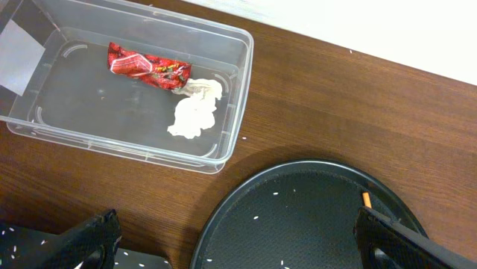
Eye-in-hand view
open gripper how much for the red wrapper @ (165, 73), in cm?
4.5

The red wrapper @ (165, 73) — how long is it, in cm?
13.3

Estimate the distance between the camera and the white tissue @ (196, 107). I need it in cm.
36.2

